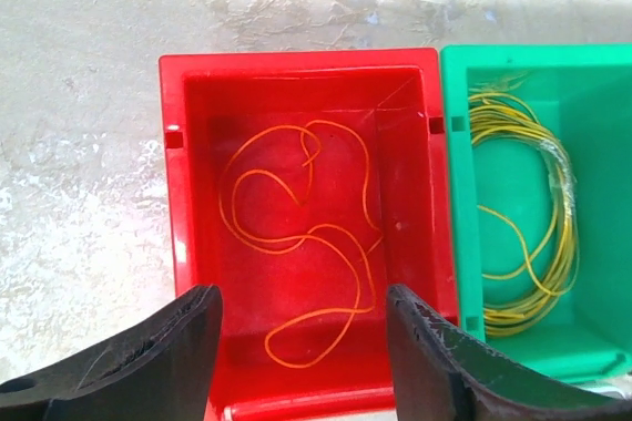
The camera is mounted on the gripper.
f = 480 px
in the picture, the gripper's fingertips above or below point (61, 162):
below
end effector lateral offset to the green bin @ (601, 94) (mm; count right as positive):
161
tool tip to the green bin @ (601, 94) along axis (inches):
6
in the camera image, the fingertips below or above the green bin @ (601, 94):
below
